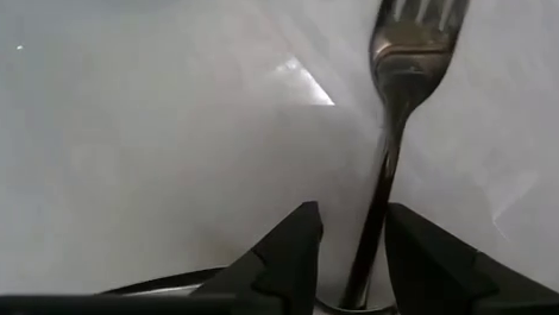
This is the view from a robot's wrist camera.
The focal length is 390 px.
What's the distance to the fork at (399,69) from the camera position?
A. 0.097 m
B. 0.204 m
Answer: A
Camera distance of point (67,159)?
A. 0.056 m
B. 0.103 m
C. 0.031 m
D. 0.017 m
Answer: B
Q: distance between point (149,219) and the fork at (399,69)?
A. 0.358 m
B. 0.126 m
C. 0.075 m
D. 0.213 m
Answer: C
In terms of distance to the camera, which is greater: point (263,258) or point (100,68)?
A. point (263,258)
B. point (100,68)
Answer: B
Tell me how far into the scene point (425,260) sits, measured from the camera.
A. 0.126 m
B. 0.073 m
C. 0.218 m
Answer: B
